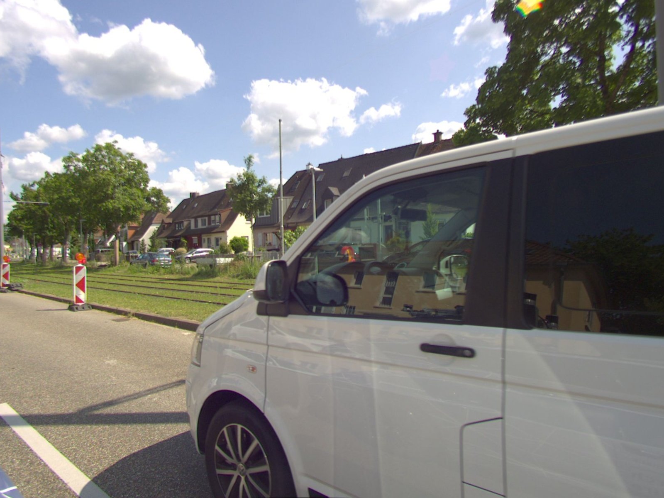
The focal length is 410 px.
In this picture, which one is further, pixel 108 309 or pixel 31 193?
pixel 31 193

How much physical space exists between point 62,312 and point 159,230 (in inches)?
2280

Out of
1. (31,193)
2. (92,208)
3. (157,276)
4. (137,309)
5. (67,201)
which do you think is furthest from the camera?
(31,193)

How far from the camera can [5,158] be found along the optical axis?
74.6ft

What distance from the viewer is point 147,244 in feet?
226

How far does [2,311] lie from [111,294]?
174 inches

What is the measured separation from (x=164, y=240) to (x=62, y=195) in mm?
19608

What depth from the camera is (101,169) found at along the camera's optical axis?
3597 centimetres

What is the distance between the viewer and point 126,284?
21.4 metres

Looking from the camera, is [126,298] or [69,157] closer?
[126,298]

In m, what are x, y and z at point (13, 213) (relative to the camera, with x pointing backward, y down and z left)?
(-60.89, -5.37, 49.63)

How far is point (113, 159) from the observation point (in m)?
35.5

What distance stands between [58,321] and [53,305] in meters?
3.80

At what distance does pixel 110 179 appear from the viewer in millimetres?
33094

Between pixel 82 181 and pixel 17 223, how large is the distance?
4362 cm

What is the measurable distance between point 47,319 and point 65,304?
10.9 feet

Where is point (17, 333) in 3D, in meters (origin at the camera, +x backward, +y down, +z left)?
(-7.54, 1.59, 6.05)

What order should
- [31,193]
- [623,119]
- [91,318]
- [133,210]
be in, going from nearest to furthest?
[623,119], [91,318], [133,210], [31,193]

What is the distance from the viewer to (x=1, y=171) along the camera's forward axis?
2266 centimetres

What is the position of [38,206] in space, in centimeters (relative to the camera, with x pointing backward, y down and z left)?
(-5615, -597, 4194)

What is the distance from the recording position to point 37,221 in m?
55.7

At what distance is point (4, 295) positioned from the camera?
614 inches
